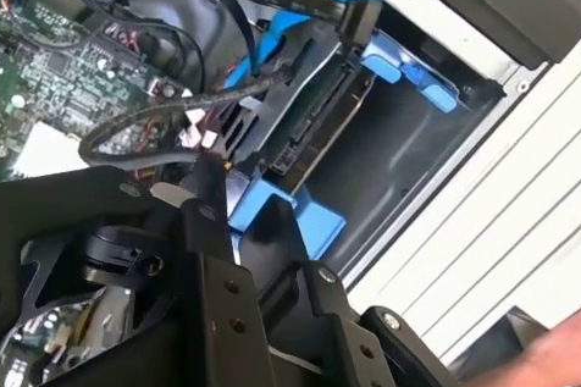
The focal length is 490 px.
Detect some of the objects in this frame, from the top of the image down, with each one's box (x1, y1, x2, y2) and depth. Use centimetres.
1. blue plastic latch: [360, 34, 402, 84]; 18.8 cm
2. blue plastic latch: [402, 63, 458, 114]; 19.8 cm
3. blue plastic latch: [229, 178, 297, 232]; 21.5 cm
4. blue plastic latch: [295, 187, 345, 260]; 23.3 cm

